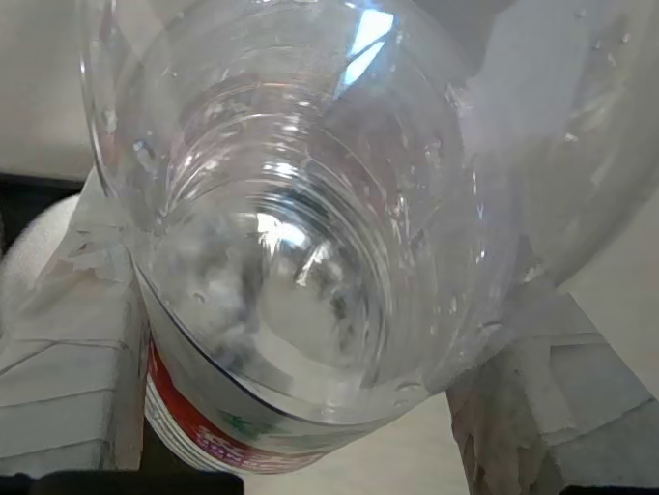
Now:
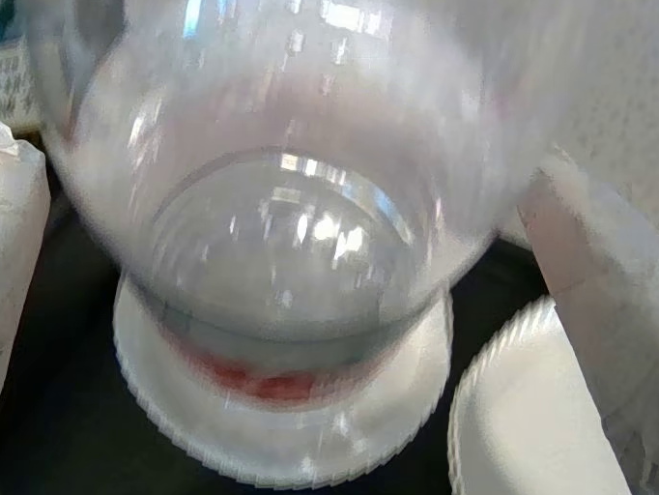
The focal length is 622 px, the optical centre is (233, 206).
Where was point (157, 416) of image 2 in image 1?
out of view
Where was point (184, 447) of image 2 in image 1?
out of view
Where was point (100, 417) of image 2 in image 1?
out of view
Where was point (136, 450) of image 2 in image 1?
out of view
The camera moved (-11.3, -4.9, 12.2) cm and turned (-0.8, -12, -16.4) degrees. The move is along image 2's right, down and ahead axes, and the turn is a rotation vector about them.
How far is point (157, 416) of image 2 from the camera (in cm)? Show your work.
Match in image 1: out of view, so can't triangulate
Depth by eye ≈ 16.9 cm
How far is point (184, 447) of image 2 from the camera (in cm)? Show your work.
Match in image 1: out of view, so can't triangulate
Depth by eye ≈ 16.8 cm
